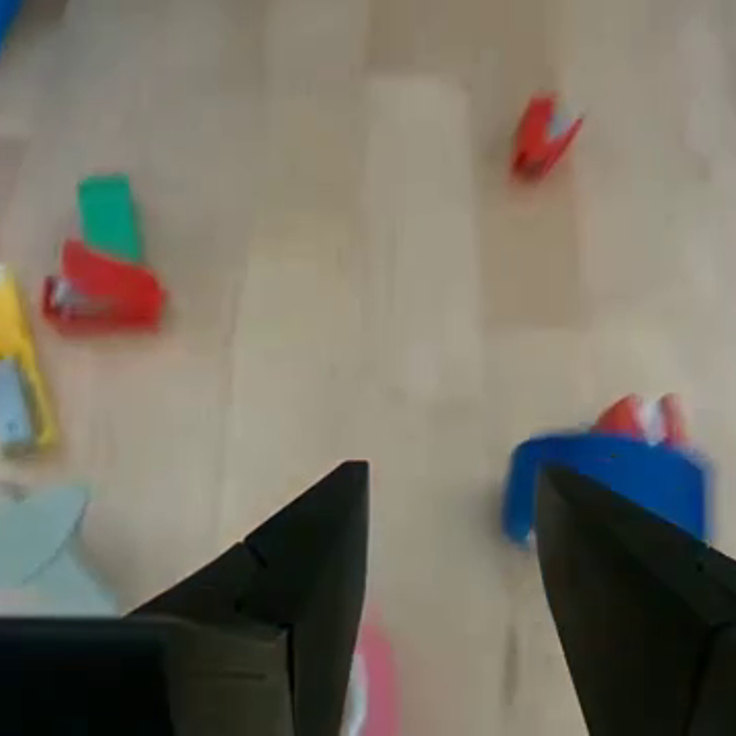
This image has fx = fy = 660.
Reading the image from its top edge downward, does the grey stapler remover at <17, 540> come before the yellow stapler at <7, 389>? -> No.
To guard the small red stapler remover at <640, 420> against a sideways collision with the yellow stapler at <7, 389>, on which side of the small red stapler remover at <640, 420> should a bumper go, left or right? -> Left.
If I push the yellow stapler at <7, 389> from its right side, will it move toward the centre or away from the centre of the photo? -> Away from the centre.
Cropping steadily from the right border, which object starts losing pixels first: the small red stapler remover at <640, 420> or the grey stapler remover at <17, 540>? -> The small red stapler remover.
Should a hand pushing the grey stapler remover at <17, 540> toward the gripper rest on its right side, camera's view? -> No.
